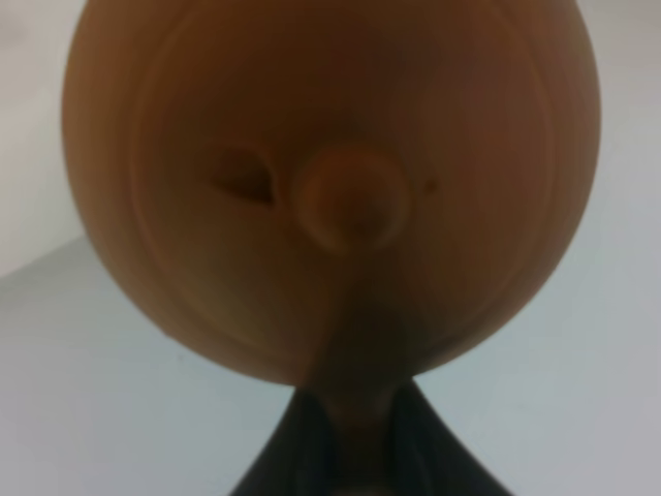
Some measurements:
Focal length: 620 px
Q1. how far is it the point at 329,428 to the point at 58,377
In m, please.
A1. 0.368 metres.

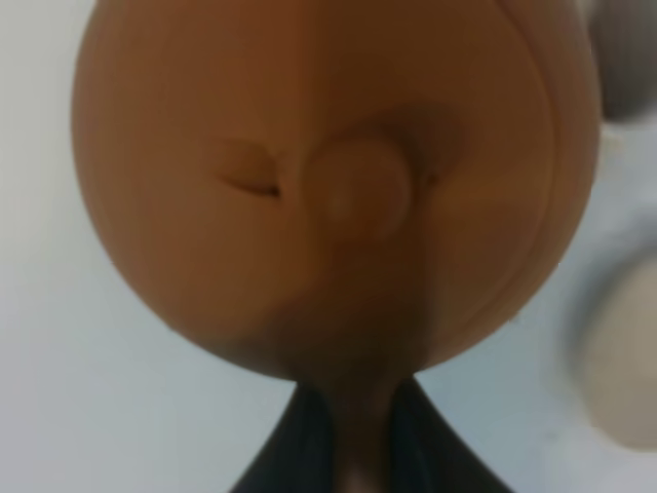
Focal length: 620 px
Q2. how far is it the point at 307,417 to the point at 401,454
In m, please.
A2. 0.016 metres.

